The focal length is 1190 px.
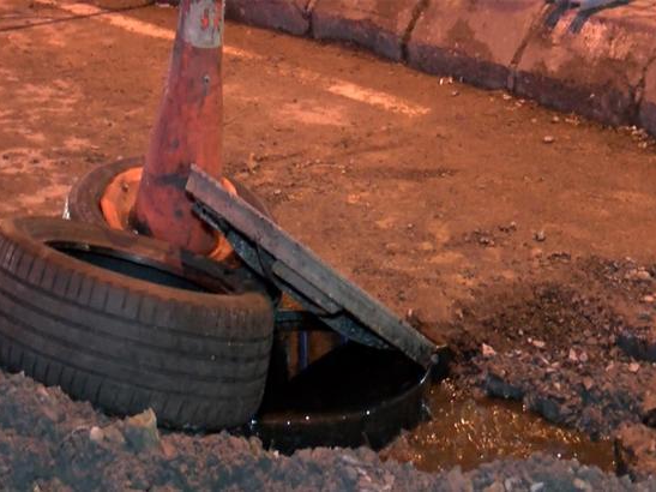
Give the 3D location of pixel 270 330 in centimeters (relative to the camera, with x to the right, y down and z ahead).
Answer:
(-16, 24, 333)

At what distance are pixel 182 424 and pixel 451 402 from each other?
1.07 m

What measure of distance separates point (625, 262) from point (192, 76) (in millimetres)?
1854

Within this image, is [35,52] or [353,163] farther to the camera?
[35,52]

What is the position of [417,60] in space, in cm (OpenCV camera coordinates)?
(54, -111, 715)

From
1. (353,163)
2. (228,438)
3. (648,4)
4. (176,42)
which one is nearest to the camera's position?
(228,438)

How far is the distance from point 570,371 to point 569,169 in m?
1.94

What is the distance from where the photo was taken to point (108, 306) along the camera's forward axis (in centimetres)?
307

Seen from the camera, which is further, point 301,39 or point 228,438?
point 301,39

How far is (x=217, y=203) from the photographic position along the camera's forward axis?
346cm

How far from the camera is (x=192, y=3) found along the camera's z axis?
3.86 meters

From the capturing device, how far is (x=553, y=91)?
6.48 metres

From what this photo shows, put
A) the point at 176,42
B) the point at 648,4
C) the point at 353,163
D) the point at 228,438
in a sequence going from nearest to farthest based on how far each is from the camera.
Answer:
the point at 228,438 < the point at 176,42 < the point at 353,163 < the point at 648,4

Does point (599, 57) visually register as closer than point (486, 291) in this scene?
No

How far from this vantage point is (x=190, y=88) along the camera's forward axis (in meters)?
3.95

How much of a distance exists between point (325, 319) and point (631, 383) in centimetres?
101

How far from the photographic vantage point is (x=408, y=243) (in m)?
4.78

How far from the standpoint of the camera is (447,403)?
388 centimetres

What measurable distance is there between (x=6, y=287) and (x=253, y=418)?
0.80 meters

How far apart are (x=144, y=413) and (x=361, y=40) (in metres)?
4.85

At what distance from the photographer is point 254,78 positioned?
22.7ft

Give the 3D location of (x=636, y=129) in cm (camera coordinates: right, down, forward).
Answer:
(159, -60, 617)

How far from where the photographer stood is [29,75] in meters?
6.76
